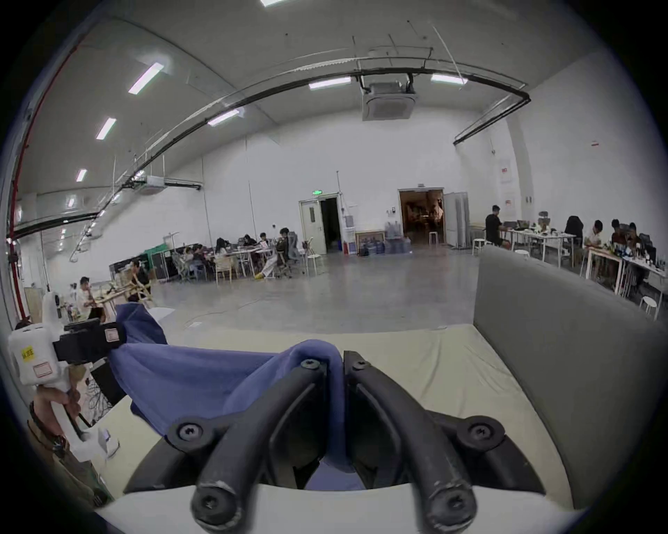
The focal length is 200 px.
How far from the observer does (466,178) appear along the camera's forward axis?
215.29 inches

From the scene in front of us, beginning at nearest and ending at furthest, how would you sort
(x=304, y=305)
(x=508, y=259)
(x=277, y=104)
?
(x=508, y=259)
(x=304, y=305)
(x=277, y=104)

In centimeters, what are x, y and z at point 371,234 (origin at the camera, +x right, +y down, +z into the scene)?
(120.0, -105.2, 627.5)

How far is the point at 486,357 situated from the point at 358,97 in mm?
7197

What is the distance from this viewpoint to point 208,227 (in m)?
7.491

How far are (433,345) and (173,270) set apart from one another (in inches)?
336.36

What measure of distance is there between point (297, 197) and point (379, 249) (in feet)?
11.122

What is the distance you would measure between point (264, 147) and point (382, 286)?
6754 mm

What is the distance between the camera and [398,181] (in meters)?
6.023

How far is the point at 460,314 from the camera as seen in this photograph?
7.153ft

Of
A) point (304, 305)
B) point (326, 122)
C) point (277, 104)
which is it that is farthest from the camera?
point (326, 122)

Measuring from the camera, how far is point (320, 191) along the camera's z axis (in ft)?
21.473

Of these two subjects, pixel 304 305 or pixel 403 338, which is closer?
pixel 403 338

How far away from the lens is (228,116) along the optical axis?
4.370m

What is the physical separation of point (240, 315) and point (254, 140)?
6940 mm

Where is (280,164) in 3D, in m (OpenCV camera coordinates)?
(-1.951, -3.767, 6.495)

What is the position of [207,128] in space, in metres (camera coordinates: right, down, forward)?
(-4.455, -4.896, 4.883)

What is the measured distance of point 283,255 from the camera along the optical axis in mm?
4599

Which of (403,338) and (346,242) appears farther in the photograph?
(346,242)

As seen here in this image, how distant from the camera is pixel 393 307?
2.715m

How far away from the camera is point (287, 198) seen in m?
6.769

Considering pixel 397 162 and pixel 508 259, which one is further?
pixel 397 162

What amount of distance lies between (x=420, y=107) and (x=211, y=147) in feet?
27.695
